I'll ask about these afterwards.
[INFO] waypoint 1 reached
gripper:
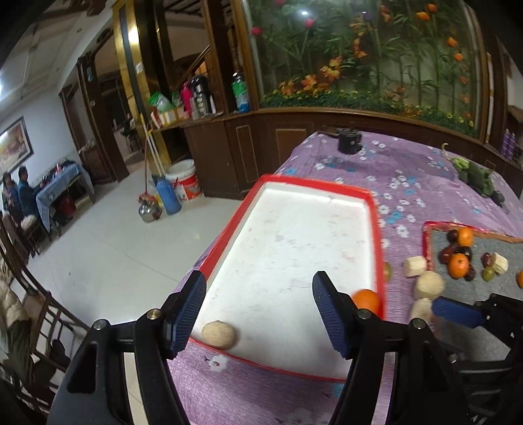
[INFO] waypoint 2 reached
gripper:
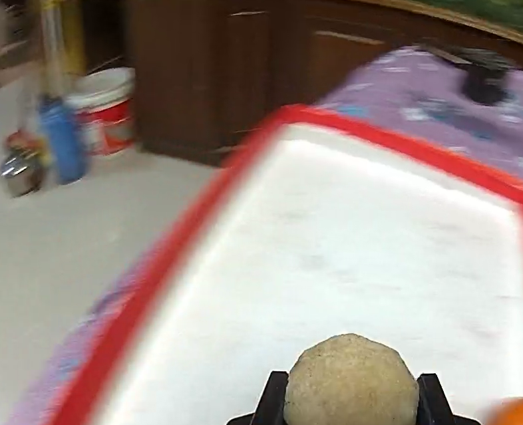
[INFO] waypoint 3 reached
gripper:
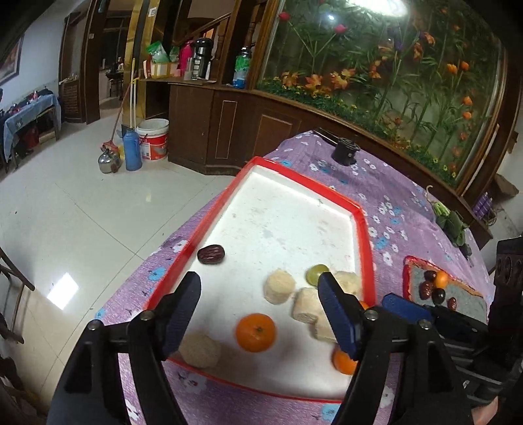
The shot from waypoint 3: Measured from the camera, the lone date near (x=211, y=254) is 0.19 metres away.
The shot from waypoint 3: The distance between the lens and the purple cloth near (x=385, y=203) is 0.41 metres.
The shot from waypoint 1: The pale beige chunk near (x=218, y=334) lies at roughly 0.17 metres from the camera.
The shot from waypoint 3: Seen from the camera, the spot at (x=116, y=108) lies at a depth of 2.59 metres.
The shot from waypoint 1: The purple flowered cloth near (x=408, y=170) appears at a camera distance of 0.40 metres.
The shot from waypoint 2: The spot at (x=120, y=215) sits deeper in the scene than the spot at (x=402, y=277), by 1.27 metres.
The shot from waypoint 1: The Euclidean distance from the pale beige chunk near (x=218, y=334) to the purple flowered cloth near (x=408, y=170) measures 0.54 metres.
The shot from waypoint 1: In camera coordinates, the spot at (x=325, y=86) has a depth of 1.06 metres.
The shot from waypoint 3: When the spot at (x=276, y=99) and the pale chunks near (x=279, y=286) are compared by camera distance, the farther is the spot at (x=276, y=99).
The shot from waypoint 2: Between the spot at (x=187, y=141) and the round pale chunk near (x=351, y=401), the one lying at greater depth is the spot at (x=187, y=141).
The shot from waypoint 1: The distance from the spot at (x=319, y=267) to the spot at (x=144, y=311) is 1.24 metres.
